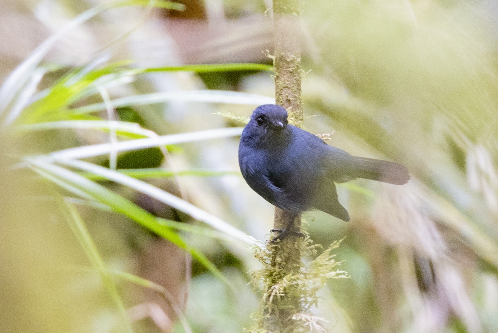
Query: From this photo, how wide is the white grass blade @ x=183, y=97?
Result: 8 mm.
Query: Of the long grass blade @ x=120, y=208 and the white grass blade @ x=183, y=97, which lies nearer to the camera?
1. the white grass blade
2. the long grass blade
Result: 2. the long grass blade
